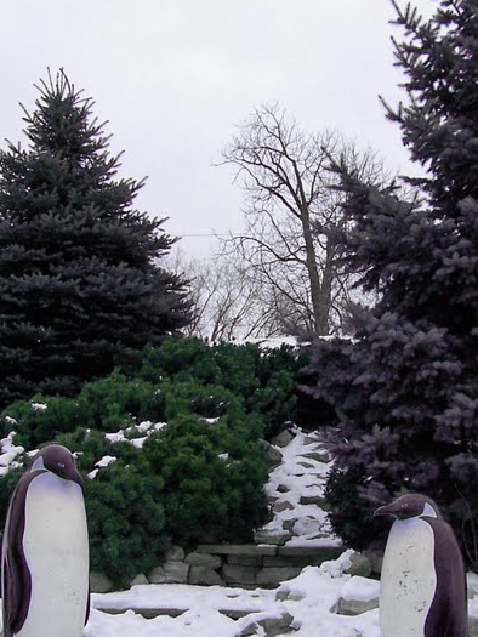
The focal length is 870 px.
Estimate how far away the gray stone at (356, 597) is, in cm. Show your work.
Edge pixels: (334, 607), (378, 607)
Physical span ≈ 29.4 cm
Span in pixels = 378 − 334 = 44 px
Depth = focal length × physical span / span in pixels = 870 × 29.4 / 44 = 581.3 cm
